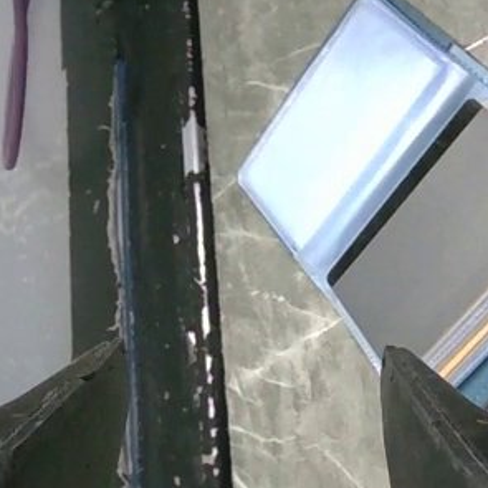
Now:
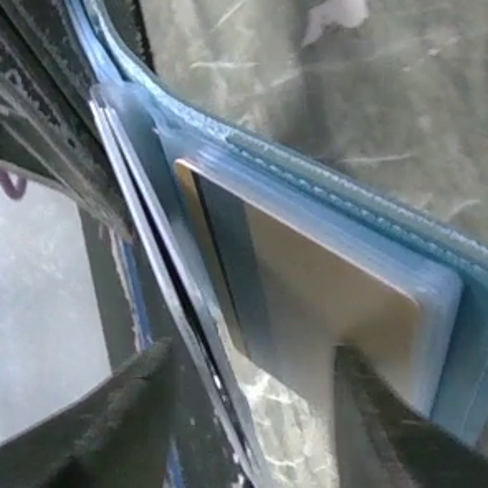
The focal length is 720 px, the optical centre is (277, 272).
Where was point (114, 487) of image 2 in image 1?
on the gripper
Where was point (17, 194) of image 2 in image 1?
out of view
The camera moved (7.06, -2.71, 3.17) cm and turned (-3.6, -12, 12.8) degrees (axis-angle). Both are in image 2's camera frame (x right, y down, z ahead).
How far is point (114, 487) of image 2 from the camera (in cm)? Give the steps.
In image 1: it moves with the camera, so can't triangulate
Depth by eye ~ 9.3 cm
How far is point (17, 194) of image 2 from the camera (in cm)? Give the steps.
In image 1: out of view, so can't triangulate
Depth by eye ~ 55.1 cm
